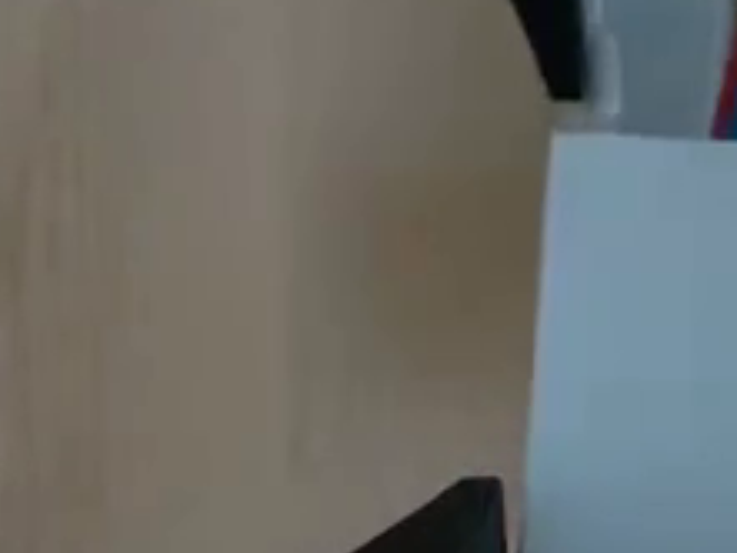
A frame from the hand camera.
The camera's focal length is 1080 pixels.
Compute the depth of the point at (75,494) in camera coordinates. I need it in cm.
17.9 centimetres
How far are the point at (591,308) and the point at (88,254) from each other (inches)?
4.3 inches
